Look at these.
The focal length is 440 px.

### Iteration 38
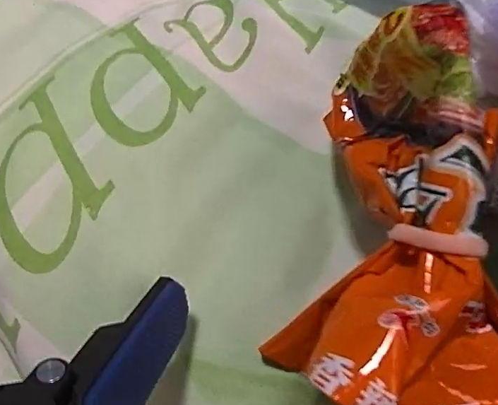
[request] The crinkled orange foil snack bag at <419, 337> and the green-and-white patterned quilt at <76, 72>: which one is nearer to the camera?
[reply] crinkled orange foil snack bag
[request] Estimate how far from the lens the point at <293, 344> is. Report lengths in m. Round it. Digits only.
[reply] 0.12
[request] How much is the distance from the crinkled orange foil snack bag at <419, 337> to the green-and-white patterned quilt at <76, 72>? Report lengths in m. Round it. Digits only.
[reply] 0.17

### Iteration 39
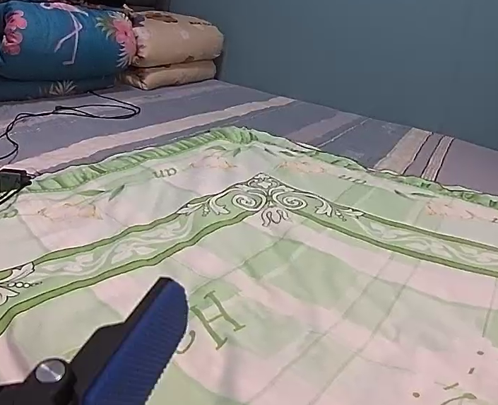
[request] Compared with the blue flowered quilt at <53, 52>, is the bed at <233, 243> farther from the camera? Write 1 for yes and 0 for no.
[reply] 0
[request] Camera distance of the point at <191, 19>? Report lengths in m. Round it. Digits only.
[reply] 2.11
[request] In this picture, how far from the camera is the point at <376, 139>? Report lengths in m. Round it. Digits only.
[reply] 1.56
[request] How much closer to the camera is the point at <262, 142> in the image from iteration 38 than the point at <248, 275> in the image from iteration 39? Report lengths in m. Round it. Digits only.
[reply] 0.43
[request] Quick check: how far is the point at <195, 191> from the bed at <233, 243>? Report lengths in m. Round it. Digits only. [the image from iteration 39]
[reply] 0.19
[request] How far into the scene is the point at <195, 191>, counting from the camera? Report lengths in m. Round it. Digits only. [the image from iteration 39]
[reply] 0.83
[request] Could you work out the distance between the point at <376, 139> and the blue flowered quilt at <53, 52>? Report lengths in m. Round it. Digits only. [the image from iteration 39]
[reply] 1.23
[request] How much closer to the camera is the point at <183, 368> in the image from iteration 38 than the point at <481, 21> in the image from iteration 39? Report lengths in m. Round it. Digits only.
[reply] 1.39
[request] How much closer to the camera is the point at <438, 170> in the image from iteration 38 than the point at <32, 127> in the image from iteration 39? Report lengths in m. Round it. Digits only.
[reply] 1.07
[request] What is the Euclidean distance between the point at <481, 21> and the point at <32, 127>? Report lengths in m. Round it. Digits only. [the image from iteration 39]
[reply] 1.75
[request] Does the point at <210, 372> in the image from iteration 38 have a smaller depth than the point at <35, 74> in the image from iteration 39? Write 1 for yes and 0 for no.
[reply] 1
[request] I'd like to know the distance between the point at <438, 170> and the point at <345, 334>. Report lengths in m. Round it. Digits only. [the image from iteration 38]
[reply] 0.05
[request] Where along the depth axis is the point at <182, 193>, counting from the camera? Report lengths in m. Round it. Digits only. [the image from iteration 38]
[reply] 0.15
